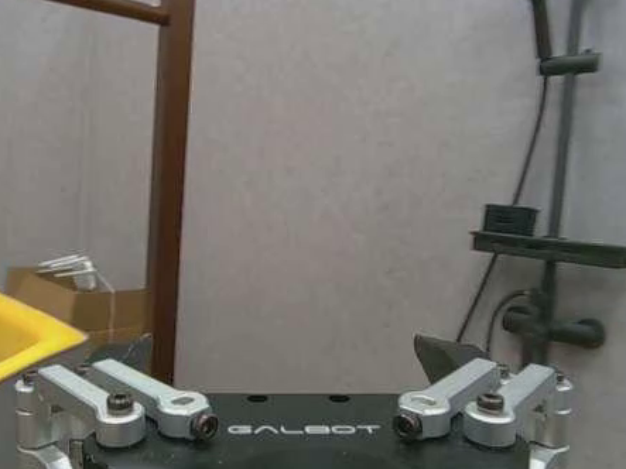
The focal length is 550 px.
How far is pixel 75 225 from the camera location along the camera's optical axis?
2.239 m

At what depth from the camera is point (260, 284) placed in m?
1.614

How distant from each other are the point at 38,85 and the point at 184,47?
174.8 cm

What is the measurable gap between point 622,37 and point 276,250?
942mm

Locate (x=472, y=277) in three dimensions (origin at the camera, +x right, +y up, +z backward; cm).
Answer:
(35.3, -9.5, -128.2)

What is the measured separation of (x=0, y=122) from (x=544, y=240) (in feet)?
6.312

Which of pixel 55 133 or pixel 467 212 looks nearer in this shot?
pixel 467 212

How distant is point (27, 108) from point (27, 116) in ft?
0.108

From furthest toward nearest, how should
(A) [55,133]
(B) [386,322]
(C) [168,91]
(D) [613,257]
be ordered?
(A) [55,133] → (B) [386,322] → (D) [613,257] → (C) [168,91]

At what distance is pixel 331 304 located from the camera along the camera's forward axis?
4.861 feet

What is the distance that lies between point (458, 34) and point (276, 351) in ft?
3.105

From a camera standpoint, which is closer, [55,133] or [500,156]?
[500,156]

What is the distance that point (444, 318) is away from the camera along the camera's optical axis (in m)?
1.318

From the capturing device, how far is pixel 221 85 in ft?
5.573

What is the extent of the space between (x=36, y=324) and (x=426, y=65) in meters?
1.230

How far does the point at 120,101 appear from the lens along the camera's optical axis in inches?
85.39

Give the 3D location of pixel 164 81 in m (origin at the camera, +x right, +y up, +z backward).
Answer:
(-0.174, 0.181, -0.635)

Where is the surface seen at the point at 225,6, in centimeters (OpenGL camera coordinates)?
(-27.3, 71.4, -169.2)

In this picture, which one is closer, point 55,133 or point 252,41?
point 252,41

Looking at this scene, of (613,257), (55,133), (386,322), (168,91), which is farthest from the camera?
(55,133)

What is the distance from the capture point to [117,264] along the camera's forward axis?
215.5cm

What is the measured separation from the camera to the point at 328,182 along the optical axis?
148.5 centimetres

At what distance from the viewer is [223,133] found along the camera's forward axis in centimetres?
169.4
